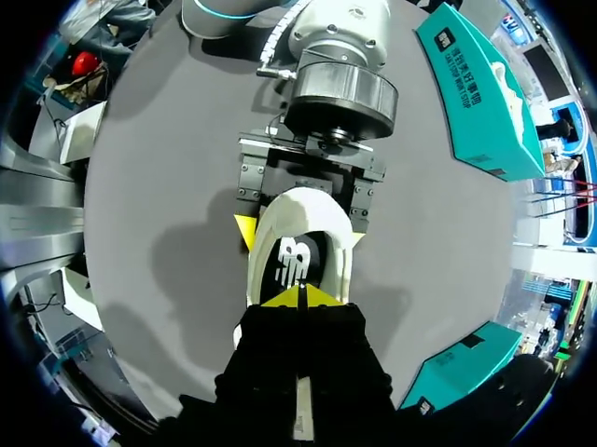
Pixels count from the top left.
**Question:** Give me the range from the camera to the point at [264, 190]. (in meters) Round it.
**Answer:** 0.22

**Question:** The point at [222, 245] and the point at [264, 190]: distance, in meters? Round it.
**Answer:** 0.08

**Question:** Along the viewing direction, how far away is the point at [222, 245], in meters? Round it.
**Answer:** 0.21

